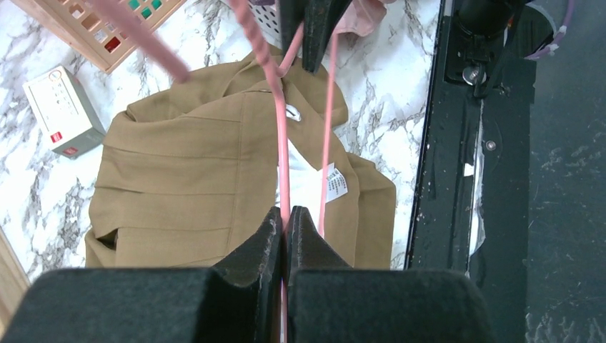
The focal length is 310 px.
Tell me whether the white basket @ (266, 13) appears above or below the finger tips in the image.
above
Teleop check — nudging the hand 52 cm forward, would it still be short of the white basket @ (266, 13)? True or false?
false
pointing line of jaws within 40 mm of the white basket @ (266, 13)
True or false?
false
